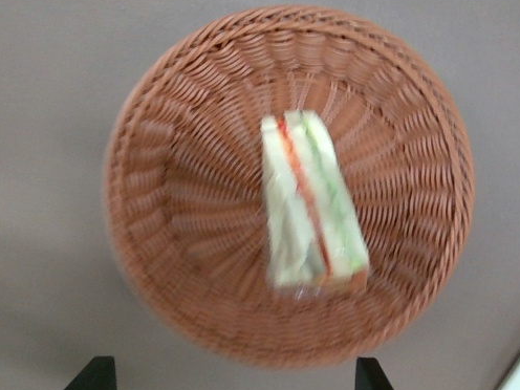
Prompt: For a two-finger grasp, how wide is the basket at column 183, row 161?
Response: 11.5 inches

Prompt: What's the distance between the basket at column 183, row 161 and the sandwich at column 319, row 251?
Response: 6.8 inches

